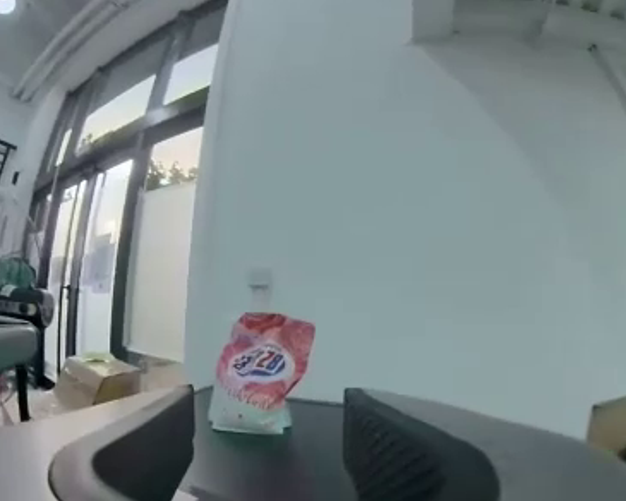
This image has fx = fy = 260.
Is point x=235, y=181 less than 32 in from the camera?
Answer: no
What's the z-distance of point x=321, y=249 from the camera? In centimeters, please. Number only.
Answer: 109.4
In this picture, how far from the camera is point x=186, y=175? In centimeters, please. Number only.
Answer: 179.0
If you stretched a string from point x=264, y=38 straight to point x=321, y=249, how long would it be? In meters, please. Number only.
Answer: 1.505
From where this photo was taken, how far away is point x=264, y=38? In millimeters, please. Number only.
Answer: 1450
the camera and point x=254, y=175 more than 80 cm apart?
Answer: yes
